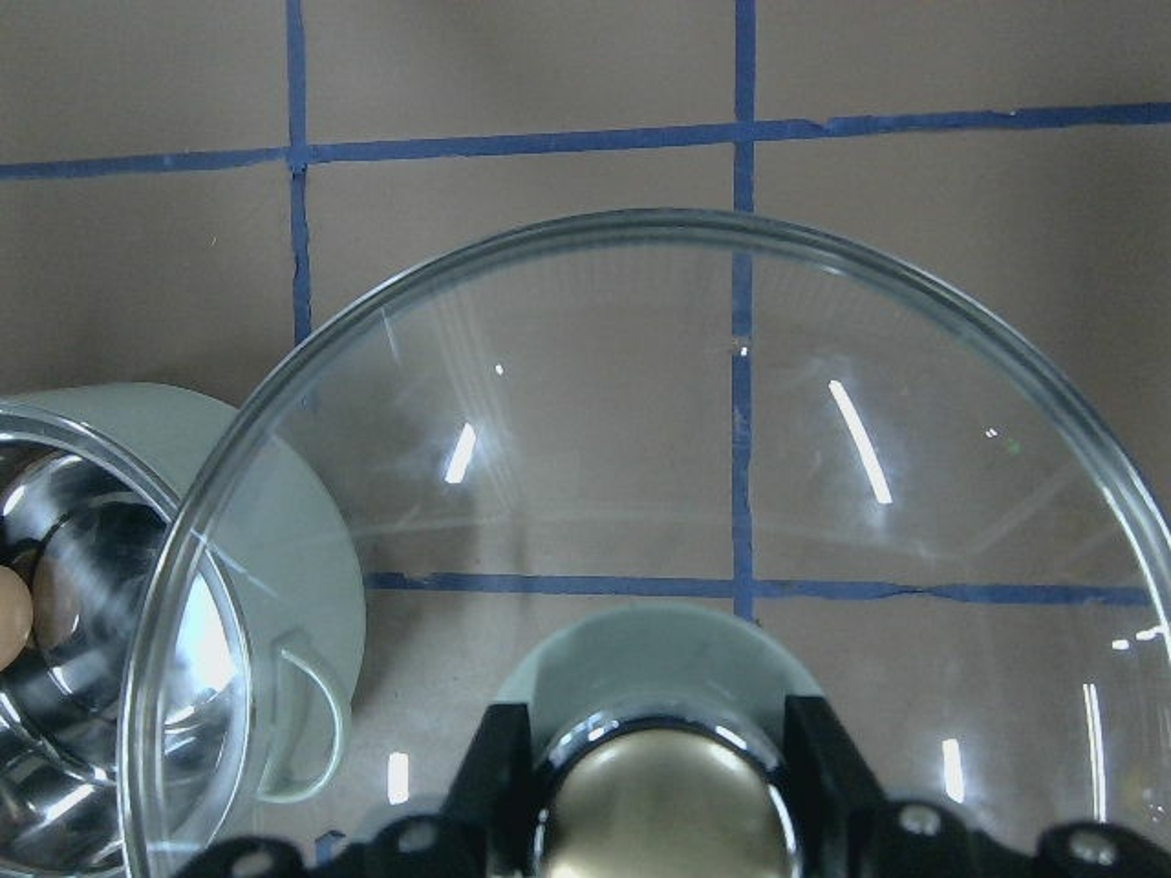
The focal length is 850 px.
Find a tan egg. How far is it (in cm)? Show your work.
Position in the image: (13, 593)
Opposite edges: (16, 573), (16, 657)
Size in pixels = 657 - 573 = 84 px
Physical size ≈ 4.5 cm
Distance = focal length * physical size / size in pixels = 850 * 4.5 / 84 = 45.5 cm
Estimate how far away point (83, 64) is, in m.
0.48
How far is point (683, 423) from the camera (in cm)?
44.7
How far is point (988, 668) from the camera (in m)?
0.43
